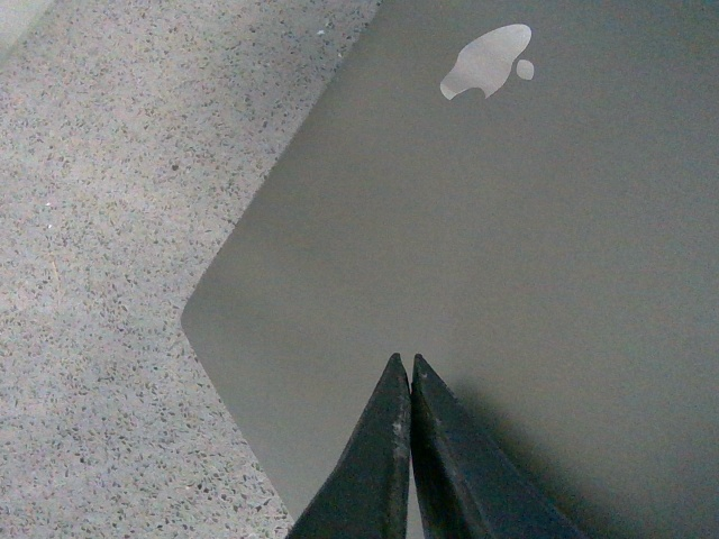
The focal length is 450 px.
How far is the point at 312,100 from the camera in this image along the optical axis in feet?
0.793

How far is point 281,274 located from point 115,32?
0.204 metres

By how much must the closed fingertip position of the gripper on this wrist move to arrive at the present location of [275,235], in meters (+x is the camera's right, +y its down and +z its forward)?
(-0.050, -0.042, 0.120)

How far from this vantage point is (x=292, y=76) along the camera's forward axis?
24.7 cm

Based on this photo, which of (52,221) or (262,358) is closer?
(262,358)

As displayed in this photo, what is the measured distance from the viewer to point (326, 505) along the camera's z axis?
0.196ft

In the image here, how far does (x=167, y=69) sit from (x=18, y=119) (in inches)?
4.26

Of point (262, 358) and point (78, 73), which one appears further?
point (78, 73)

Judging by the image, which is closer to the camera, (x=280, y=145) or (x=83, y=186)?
(x=280, y=145)

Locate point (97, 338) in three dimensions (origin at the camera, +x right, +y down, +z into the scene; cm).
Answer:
(-14.3, 3.4, 24.3)

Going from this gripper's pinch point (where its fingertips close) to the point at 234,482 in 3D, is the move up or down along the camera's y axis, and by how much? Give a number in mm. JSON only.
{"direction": "down", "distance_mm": 76}

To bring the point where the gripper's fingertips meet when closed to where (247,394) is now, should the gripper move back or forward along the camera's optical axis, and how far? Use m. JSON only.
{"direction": "forward", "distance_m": 0.112}

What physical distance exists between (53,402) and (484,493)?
0.259m

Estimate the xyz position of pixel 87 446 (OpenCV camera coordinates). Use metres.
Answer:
(-0.142, 0.089, 0.232)

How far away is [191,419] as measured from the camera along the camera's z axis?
0.222 metres

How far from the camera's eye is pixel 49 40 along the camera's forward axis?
29.2 cm

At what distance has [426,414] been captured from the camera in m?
0.078

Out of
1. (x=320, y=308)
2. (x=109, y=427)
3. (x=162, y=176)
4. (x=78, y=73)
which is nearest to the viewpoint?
(x=320, y=308)

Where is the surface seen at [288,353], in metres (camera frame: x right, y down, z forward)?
(-0.033, 0.036, 0.210)

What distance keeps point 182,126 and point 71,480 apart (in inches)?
7.86

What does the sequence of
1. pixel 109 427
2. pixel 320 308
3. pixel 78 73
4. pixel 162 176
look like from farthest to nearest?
pixel 78 73, pixel 162 176, pixel 109 427, pixel 320 308

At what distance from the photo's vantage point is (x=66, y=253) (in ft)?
0.846

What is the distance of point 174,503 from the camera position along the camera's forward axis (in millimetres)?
216

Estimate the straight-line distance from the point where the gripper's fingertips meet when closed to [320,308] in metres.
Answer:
0.110

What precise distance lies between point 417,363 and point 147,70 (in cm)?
26.8

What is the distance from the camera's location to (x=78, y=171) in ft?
0.876

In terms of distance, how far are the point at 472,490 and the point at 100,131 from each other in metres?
0.294
